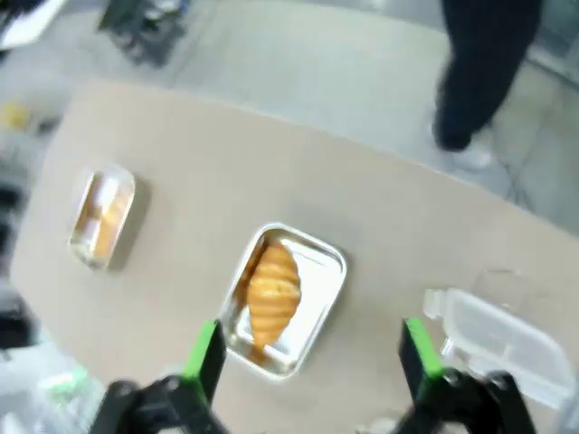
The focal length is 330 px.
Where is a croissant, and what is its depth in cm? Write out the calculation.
Location: (274, 294)
Edge pixels: (268, 246), (278, 336)
Size in the image = √((278 - 268)² + (336 - 246)²) = 91 px
Physical size ≈ 12.4 cm
Depth = focal length · physical size / size in the image = 330 · 12.4 / 91 = 45.0 cm
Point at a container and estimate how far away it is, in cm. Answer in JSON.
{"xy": [109, 192], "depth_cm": 56.3}
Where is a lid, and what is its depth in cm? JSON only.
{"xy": [498, 341], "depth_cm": 26.8}
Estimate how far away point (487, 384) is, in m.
0.08
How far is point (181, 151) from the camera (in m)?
0.54
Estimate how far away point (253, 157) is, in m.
0.50
